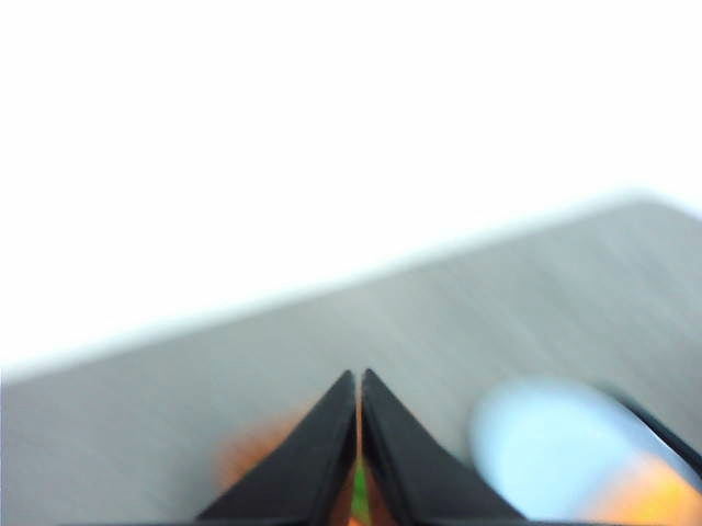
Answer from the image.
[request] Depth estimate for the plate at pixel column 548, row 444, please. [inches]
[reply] 22.0 in.
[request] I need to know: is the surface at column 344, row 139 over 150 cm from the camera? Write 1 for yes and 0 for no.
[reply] 0
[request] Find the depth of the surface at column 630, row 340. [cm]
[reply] 70.6 cm.
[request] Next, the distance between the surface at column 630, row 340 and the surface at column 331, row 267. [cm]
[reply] 46.1 cm.
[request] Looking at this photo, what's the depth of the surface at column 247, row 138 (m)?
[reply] 0.663 m.
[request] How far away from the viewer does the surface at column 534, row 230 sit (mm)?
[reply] 959 mm.
